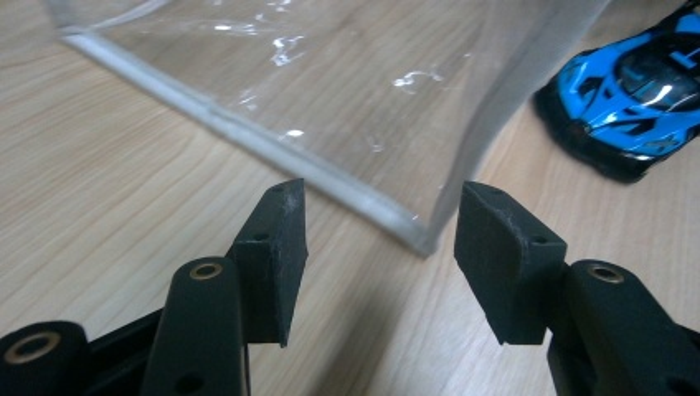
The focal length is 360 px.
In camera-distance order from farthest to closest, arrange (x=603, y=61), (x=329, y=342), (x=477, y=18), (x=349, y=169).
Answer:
(x=477, y=18), (x=603, y=61), (x=349, y=169), (x=329, y=342)

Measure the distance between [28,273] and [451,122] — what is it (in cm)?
18.1

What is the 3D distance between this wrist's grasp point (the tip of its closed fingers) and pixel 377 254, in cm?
2.8

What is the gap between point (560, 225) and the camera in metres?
0.15

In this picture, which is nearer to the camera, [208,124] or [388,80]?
[208,124]

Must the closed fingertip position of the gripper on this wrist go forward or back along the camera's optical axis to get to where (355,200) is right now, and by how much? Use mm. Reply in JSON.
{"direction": "forward", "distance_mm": 36}

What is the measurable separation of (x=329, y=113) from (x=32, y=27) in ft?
0.52

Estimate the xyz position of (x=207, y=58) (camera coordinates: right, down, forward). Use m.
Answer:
(-0.073, -0.072, 0.183)

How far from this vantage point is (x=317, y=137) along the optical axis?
0.17 m

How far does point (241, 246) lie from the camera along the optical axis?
0.236 feet

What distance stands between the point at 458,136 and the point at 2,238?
0.19 meters

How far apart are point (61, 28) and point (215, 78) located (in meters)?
0.09

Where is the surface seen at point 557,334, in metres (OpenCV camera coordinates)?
(0.041, 0.027, 0.071)

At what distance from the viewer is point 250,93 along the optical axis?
17.4cm

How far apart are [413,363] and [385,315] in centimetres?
1.8

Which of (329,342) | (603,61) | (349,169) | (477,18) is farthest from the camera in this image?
(477,18)

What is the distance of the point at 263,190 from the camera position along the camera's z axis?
0.479 ft

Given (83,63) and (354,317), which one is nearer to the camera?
(354,317)

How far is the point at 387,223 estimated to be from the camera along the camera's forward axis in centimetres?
14.5

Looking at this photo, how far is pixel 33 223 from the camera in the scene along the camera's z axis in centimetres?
12.8

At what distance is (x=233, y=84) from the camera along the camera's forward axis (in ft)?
0.58

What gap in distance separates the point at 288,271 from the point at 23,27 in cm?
20.5

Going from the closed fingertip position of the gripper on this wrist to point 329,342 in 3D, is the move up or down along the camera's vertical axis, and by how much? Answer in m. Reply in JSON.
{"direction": "down", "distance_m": 0.040}

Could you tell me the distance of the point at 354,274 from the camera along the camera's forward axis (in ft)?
0.43

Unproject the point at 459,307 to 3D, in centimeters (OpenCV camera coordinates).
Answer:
(4.0, 4.0, 13.0)

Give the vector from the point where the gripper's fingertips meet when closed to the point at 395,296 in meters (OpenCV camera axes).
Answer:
(0.007, 0.028, 0.016)

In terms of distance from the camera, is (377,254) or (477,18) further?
(477,18)
